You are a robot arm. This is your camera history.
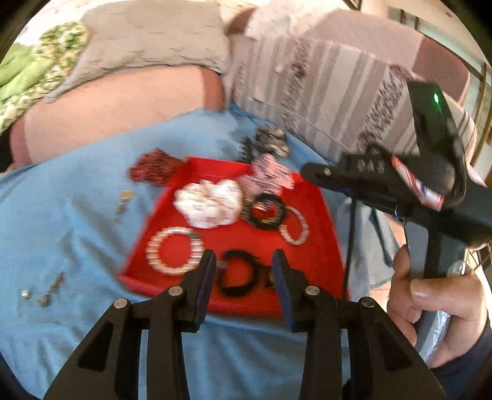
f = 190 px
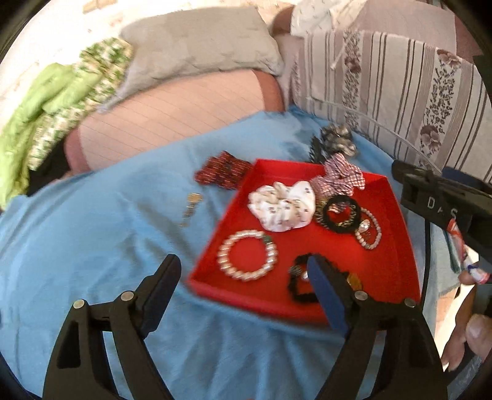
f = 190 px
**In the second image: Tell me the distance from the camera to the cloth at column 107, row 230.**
Around 26.2 centimetres

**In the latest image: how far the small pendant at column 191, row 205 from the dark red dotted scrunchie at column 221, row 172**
Around 7.8 centimetres

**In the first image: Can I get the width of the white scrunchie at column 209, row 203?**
Around 9.1 centimetres

